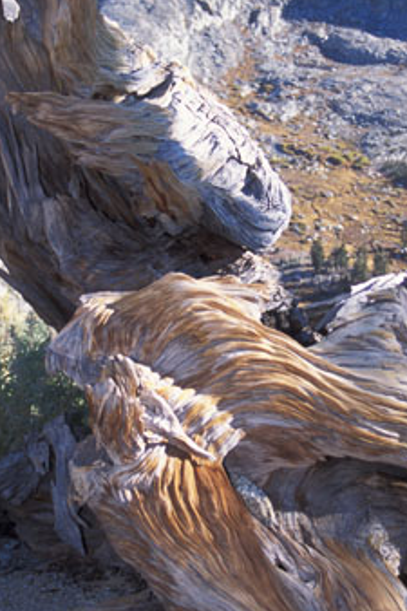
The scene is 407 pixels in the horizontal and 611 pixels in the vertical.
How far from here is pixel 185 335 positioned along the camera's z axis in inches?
135

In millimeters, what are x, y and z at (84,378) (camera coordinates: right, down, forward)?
(-512, 315, 3529)

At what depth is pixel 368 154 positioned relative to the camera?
39825 millimetres

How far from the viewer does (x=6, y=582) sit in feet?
15.3

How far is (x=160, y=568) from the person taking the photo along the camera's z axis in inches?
125

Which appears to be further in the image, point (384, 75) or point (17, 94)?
point (384, 75)

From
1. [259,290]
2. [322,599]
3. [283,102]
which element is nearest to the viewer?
[322,599]

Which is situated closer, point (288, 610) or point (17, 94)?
point (288, 610)

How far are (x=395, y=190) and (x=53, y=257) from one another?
32.2m

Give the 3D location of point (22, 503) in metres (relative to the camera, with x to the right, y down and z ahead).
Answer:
(-1.14, 1.26, 5.21)

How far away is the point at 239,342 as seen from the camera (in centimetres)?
338

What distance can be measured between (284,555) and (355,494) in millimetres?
509

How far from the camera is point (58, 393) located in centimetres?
636

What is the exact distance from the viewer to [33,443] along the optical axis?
206 inches

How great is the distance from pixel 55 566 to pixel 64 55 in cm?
306

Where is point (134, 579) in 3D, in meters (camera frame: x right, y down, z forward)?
(-0.38, 1.53, 4.57)

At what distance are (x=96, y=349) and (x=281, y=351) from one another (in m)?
0.82

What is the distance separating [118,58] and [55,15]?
1.57ft

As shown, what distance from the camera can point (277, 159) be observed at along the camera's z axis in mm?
36603

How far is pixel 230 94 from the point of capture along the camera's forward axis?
151 feet

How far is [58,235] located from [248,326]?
6.68 ft

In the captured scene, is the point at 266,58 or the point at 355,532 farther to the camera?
the point at 266,58

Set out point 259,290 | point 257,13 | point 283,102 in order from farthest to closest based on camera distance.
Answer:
point 257,13
point 283,102
point 259,290
